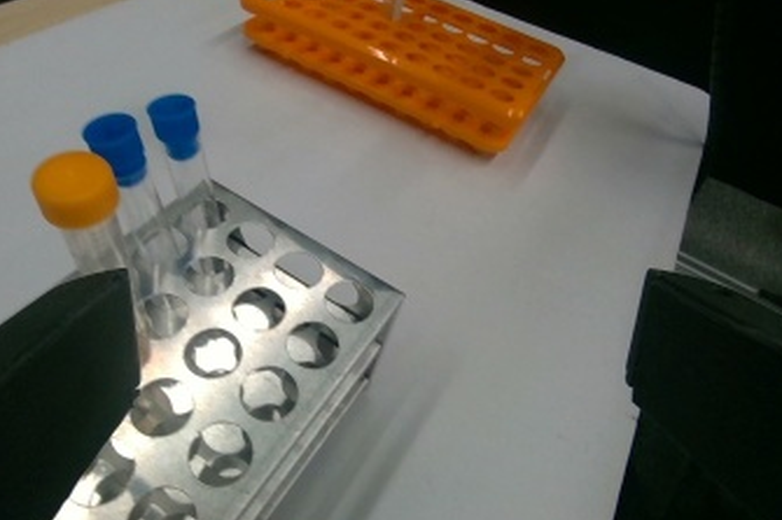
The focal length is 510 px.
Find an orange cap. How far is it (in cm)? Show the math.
Location: (73, 183)
Endpoints: (63, 152), (87, 225)
Apparent size = sqrt((87 - 63)**2 + (225 - 152)**2) = 77 px
Actual size ~ 2.2 cm
Distance = focal length * actual size / apparent size = 510 * 2.2 / 77 = 14.6 cm
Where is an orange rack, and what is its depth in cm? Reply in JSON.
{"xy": [444, 66], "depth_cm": 36.6}
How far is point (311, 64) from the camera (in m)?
0.40
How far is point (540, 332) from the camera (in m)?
0.28
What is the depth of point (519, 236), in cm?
33.1
